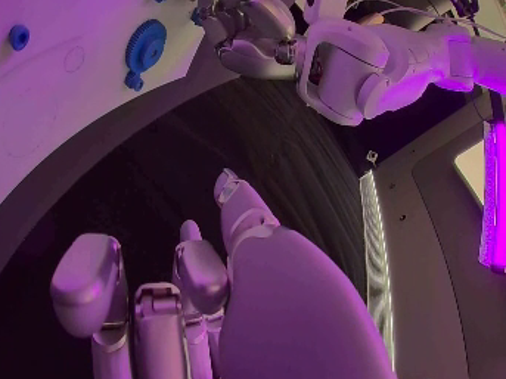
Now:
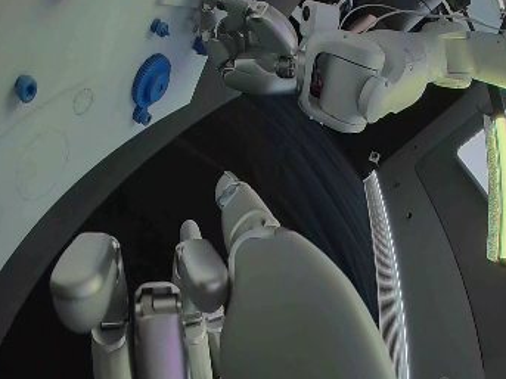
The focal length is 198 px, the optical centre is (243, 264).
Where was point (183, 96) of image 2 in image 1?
[178, 68]
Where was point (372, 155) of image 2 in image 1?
[370, 154]
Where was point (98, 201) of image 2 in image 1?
[85, 167]
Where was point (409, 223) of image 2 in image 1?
[402, 225]
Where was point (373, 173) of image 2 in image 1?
[370, 172]
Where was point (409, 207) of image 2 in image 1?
[403, 209]
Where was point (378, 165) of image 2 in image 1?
[375, 165]
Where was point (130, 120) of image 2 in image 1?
[122, 84]
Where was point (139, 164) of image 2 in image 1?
[130, 134]
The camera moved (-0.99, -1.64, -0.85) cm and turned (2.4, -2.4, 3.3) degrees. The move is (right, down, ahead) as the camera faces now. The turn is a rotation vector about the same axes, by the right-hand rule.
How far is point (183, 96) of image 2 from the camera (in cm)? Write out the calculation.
In image 1: (178, 68)
Lens distortion: too large to triangulate
Estimated depth: about 30.4 cm
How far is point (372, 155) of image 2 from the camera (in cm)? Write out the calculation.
In image 1: (370, 154)
Lens distortion: too large to triangulate
Estimated depth: about 248.9 cm
